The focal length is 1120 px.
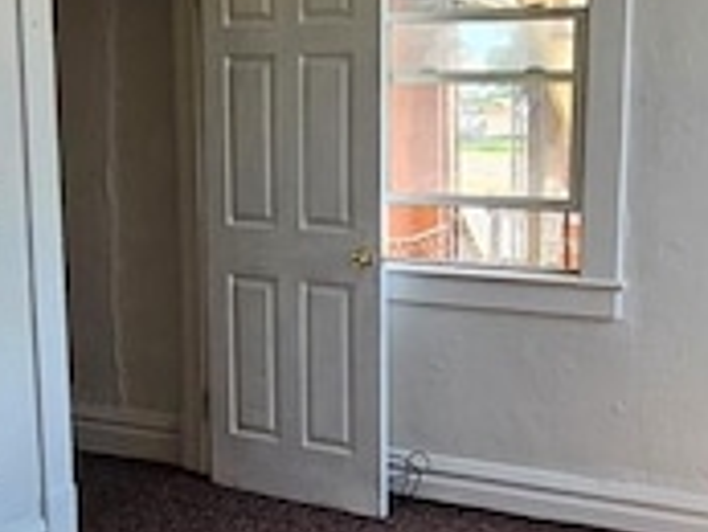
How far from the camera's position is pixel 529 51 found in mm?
3543

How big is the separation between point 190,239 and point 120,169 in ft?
1.42

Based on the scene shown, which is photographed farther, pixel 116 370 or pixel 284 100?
pixel 116 370

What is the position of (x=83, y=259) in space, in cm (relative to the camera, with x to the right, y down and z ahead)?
(-106, -3, 455)

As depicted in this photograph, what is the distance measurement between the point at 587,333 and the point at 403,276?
0.67 m

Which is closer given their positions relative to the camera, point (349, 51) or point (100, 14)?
point (349, 51)

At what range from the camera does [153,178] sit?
4.32 metres

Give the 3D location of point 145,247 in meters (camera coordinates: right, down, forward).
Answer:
(-0.80, -0.07, 4.41)

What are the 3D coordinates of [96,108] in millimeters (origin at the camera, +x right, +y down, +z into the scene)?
(-976, -606, 4369)

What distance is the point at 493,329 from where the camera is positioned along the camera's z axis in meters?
3.70

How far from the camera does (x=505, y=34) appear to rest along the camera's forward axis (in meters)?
3.58

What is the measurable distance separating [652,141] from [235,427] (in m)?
1.77

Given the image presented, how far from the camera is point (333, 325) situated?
376 cm

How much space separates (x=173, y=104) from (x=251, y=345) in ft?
3.15

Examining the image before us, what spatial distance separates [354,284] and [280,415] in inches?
22.2

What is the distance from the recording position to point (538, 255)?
3.68m

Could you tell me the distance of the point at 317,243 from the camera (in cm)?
375

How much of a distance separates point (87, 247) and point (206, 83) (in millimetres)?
1017

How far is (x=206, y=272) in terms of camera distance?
13.3 feet

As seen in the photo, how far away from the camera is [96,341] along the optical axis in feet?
15.0
